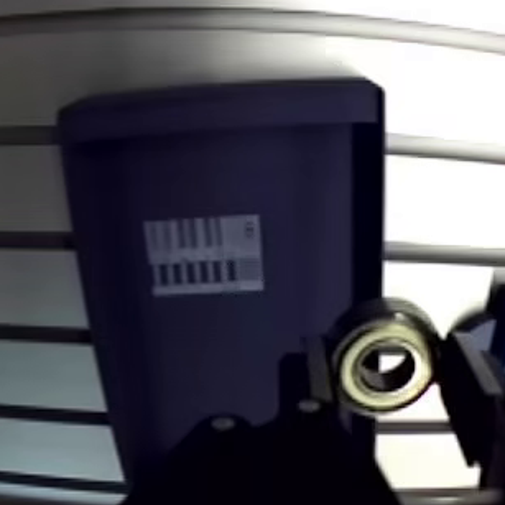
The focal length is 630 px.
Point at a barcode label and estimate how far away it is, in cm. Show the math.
Pixel: (201, 249)
Edges: (148, 258), (260, 252)
Span in the image = sqrt((260 - 148)^2 + (258 - 252)^2) = 112 px
Actual span ≈ 5.0 cm
Distance from the camera = focal length * actual span / span in the image = 630 * 5.0 / 112 = 28.1 cm
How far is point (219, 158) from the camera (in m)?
0.26
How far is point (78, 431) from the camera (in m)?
0.33
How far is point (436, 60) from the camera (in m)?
0.25
